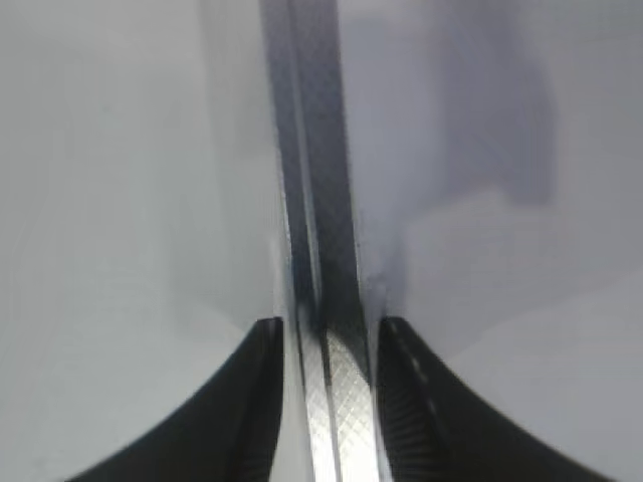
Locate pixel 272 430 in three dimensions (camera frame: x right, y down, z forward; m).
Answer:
(-0.010, 0.043, 0.104)

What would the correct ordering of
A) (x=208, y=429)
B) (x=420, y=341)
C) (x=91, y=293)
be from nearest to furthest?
(x=208, y=429)
(x=420, y=341)
(x=91, y=293)

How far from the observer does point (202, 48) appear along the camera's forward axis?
113 millimetres

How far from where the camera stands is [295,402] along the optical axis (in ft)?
0.424

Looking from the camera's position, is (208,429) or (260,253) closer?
(208,429)

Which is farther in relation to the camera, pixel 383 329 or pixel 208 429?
pixel 383 329

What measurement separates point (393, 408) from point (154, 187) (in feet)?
0.241

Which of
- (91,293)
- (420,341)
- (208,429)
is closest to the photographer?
(208,429)

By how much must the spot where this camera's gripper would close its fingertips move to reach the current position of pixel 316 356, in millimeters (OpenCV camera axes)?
(-3, 1, 3)

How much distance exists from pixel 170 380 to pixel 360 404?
0.049 meters

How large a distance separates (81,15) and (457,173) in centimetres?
9.3

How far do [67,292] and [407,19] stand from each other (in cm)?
10.4

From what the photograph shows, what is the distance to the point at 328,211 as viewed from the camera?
11.9 cm

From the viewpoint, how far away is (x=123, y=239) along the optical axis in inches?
4.74

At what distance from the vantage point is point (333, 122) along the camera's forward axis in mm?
115

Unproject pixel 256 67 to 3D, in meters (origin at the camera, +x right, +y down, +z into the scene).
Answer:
(-0.015, -0.036, 0.114)

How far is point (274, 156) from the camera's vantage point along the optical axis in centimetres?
11.8

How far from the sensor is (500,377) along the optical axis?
127 millimetres

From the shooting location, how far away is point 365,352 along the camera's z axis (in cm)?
12.5

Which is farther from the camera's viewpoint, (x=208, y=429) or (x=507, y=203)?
(x=507, y=203)

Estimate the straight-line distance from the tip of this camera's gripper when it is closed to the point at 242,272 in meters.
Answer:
0.030

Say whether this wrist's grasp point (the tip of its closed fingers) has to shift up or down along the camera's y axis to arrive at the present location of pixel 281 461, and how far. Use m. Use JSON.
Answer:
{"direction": "down", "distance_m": 0.031}

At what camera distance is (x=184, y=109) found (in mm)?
115

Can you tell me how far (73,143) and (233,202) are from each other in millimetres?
39

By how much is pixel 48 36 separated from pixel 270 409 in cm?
9.6

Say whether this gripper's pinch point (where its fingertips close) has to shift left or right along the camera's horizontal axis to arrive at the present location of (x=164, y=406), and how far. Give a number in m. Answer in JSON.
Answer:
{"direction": "left", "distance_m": 0.043}

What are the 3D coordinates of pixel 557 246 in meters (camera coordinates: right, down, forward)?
(0.058, 0.005, 0.122)
